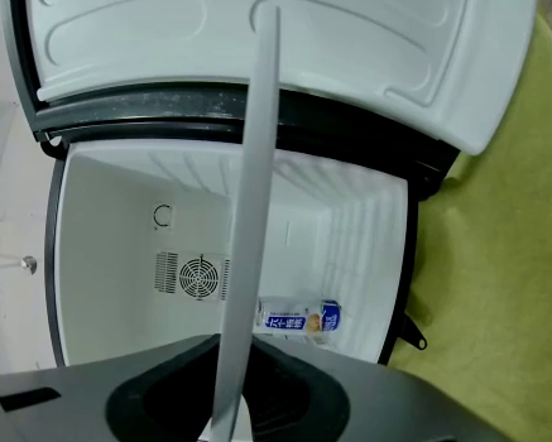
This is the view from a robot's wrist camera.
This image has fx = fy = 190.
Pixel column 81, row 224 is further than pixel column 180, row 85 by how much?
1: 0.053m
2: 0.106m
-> 1: 0.053m
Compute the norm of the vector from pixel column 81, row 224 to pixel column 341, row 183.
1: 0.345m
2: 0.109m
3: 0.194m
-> 1: 0.345m
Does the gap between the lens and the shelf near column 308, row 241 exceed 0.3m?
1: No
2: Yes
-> 2: Yes
